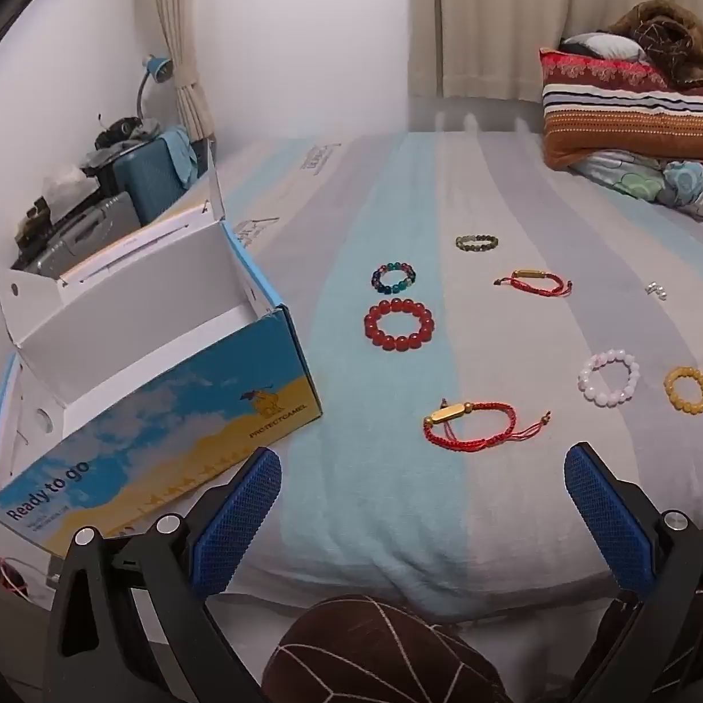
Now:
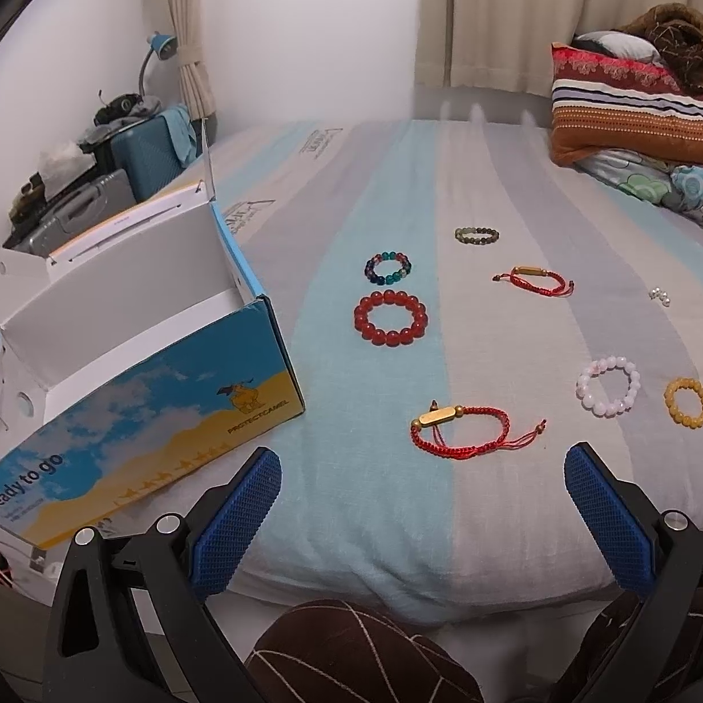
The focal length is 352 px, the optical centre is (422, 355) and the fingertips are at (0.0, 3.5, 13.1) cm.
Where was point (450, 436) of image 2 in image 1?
[461, 430]
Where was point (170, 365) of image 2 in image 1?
[197, 372]
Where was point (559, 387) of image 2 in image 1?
[562, 380]
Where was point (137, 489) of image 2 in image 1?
[161, 495]
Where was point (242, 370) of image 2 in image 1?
[263, 376]
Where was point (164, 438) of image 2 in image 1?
[188, 444]
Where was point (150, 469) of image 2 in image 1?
[174, 475]
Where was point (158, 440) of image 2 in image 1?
[182, 446]
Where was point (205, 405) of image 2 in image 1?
[229, 410]
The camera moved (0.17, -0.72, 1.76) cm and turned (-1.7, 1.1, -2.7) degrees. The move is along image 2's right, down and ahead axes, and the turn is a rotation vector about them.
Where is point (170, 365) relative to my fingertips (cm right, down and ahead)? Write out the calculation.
Same point in image 1: (197, 372)
Lens distortion: too large to triangulate
Depth ≈ 16.9 cm
Right of the camera ≈ -14.9 cm
Down from the camera ≈ 0.6 cm
From the fingertips = (right, down, depth) − fingertips = (-14.9, 0.6, 16.9) − (0.0, 3.5, 13.1) = (-14.9, -2.9, 3.8) cm
If I closed now, would that point be between the fingertips? no
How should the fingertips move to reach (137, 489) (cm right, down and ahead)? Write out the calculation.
Same point in image 1: (161, 495)
Lens distortion: too large to triangulate
Depth ≈ 19.4 cm
Right of the camera ≈ -22.5 cm
Down from the camera ≈ 10.6 cm
From the fingertips = (right, down, depth) − fingertips = (-22.5, 10.6, 19.4) − (0.0, 3.5, 13.1) = (-22.5, 7.1, 6.3) cm
If I closed now, would that point be between the fingertips? no
